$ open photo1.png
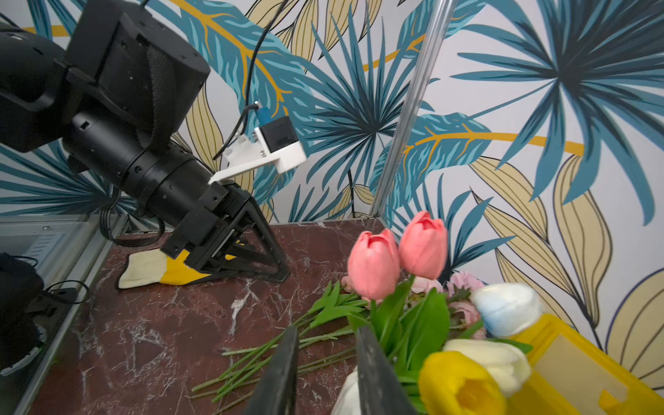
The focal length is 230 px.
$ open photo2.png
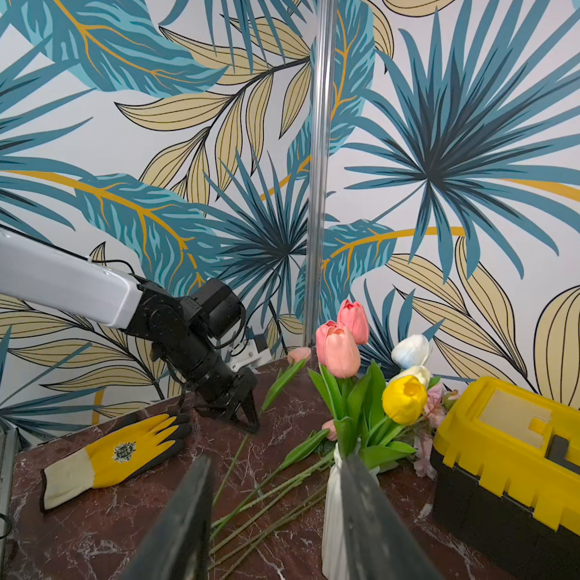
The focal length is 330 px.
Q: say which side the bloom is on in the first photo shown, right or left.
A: Right.
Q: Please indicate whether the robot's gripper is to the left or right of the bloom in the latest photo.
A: Left.
